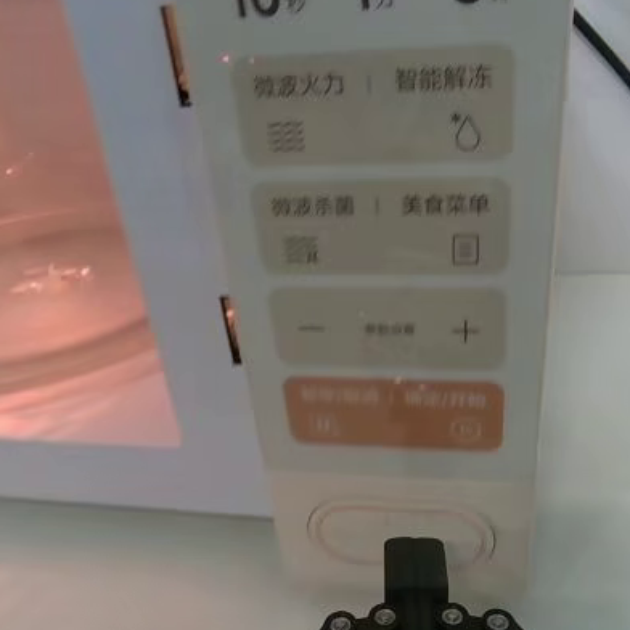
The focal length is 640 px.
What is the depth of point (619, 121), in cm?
40.0
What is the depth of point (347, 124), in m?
0.134
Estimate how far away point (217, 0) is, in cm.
12.6
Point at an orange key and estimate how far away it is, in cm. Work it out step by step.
Pixel: (394, 415)
Opposite edges: (287, 409), (504, 417)
Size in the image = √((504 − 287)² + (417 − 409)²) = 217 px
Real size ≈ 5.9 cm
Distance from the camera = focal length × real size ÷ size in the image = 640 × 5.9 ÷ 217 = 17.4 cm
